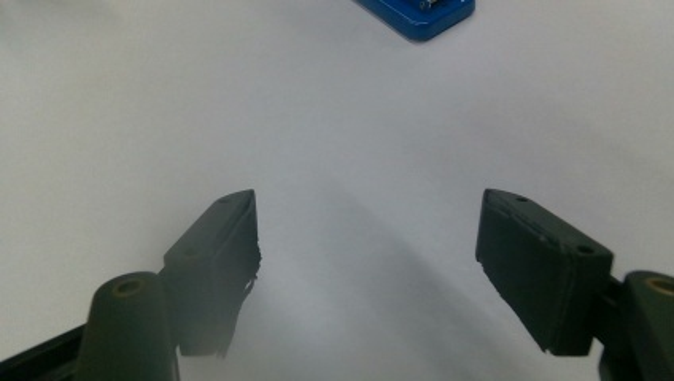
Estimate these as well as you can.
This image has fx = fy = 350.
camera depth of the stapler located at (422, 16): 18.8 centimeters
distance camera to the point at (264, 357): 13.0 centimeters
the stapler located at (422, 16)–the point at (526, 300) distance: 16.5 centimeters
the point at (118, 24) or the point at (229, 275) farther away: the point at (118, 24)
depth order the point at (228, 19) vs the point at (290, 207) - farther: the point at (228, 19)
